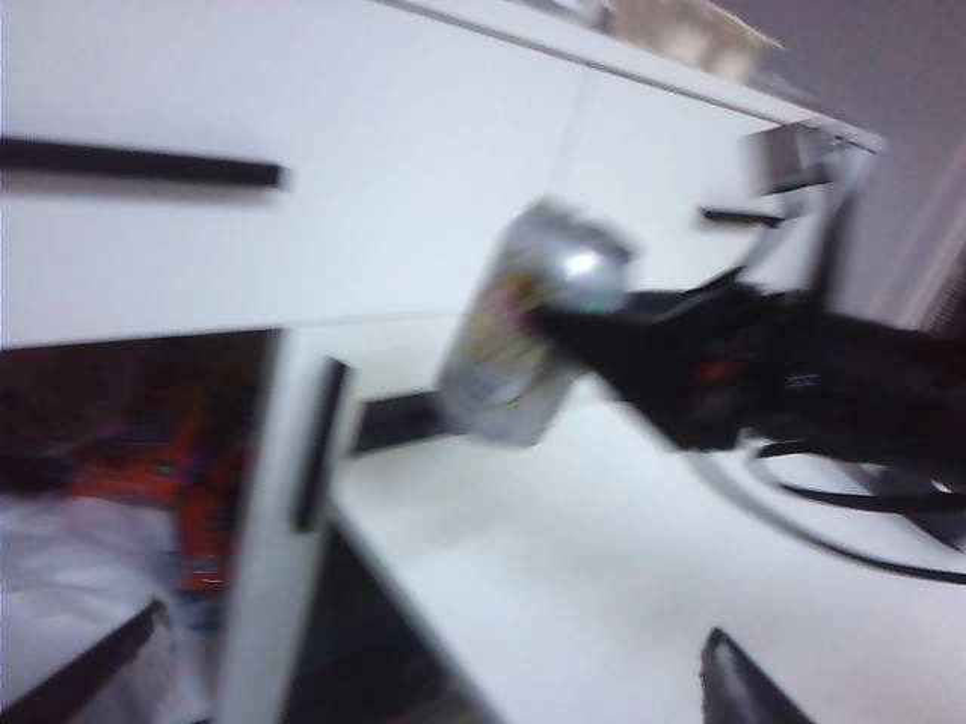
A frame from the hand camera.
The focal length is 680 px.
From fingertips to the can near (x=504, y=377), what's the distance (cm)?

23.1

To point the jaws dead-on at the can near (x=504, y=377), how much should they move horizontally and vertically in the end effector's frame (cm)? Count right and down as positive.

[1.2, 8.3]

